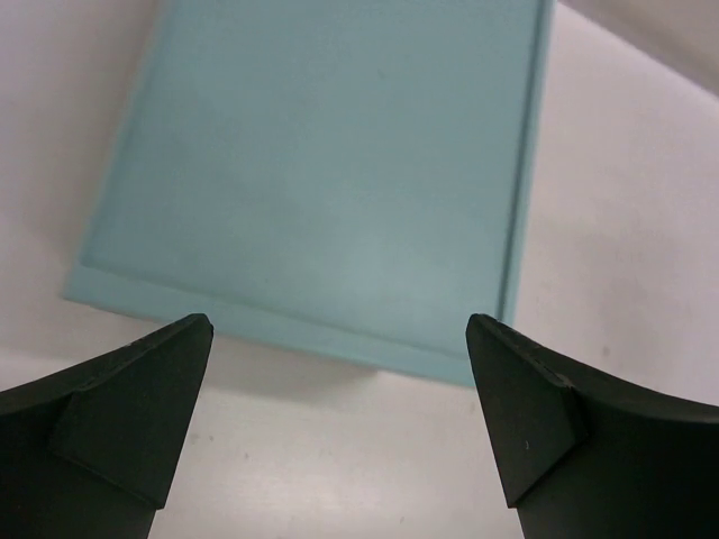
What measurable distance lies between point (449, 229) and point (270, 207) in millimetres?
105

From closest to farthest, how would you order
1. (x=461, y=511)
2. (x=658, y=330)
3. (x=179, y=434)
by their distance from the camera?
(x=179, y=434), (x=461, y=511), (x=658, y=330)

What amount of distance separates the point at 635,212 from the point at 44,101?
640mm

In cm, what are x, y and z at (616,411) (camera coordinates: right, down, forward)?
(4.0, 2.2, 6.9)

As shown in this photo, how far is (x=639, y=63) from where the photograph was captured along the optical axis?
0.613 metres

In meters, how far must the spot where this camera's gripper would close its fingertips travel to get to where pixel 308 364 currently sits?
0.241

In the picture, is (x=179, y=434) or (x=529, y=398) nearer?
(x=529, y=398)

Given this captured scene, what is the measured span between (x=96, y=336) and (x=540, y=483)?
32.7 cm

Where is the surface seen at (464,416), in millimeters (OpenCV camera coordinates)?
(100, 138, 431)

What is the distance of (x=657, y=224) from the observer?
22.86 inches

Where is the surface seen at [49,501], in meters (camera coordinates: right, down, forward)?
(-0.052, 0.038, 0.073)

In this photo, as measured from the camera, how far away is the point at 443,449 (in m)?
0.417

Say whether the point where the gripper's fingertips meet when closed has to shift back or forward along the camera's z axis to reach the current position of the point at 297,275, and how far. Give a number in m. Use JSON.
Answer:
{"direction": "forward", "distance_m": 0.069}

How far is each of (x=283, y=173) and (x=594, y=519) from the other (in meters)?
0.192

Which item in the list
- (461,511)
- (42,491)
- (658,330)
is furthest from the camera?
(658,330)

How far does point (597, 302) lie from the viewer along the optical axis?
1.697 ft

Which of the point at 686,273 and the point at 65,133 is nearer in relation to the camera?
the point at 65,133

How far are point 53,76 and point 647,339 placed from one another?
668 millimetres

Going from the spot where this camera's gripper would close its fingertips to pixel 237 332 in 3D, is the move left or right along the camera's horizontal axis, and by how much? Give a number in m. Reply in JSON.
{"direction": "left", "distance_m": 0.052}

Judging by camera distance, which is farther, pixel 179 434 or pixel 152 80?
pixel 152 80

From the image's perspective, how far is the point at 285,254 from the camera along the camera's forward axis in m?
0.218

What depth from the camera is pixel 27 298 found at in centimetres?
30.7

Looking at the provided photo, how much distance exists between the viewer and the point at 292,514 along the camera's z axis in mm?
359

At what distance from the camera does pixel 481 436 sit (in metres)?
0.435

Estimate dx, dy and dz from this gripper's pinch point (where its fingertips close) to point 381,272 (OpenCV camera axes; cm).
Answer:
(1.6, -1.8, 8.7)

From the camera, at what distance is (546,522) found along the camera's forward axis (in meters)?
0.093

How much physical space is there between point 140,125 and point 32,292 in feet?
0.621
